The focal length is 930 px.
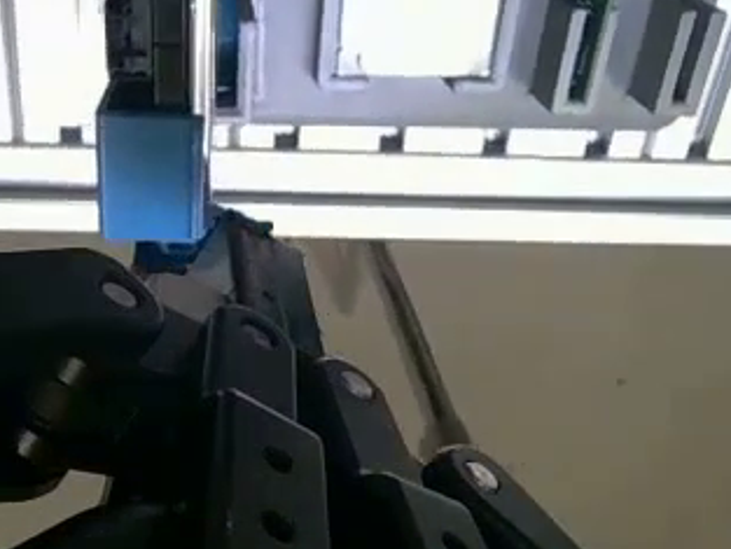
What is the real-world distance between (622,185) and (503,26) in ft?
0.312

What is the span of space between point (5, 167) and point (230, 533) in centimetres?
30.2

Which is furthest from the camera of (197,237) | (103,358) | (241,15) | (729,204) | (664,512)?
(664,512)

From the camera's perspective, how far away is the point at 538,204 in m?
0.390

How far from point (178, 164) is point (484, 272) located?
1.245 meters

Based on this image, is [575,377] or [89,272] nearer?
[89,272]

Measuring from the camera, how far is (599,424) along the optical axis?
1576 millimetres

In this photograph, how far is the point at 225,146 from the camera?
354 millimetres

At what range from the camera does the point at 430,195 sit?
0.381 m

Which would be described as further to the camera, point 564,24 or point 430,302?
point 430,302

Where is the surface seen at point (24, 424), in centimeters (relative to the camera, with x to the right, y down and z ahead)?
(-3.9, 1.7, 10.2)

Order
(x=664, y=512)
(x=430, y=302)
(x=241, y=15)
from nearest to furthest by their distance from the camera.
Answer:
1. (x=241, y=15)
2. (x=430, y=302)
3. (x=664, y=512)

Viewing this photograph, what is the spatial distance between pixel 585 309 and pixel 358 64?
3.909 ft

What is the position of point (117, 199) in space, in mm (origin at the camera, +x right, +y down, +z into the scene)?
(-48, -15, 177)

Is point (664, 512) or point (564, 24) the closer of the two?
point (564, 24)

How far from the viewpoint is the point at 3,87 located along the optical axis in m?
0.327

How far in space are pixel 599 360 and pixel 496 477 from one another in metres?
1.435

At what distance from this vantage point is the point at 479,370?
1488 mm

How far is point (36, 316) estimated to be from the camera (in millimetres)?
96

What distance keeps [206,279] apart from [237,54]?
18.1 centimetres

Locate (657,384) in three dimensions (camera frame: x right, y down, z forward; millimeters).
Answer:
(455, 175, 1550)

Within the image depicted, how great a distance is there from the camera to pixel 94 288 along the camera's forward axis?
107 millimetres

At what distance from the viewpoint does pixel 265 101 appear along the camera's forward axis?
33.8cm
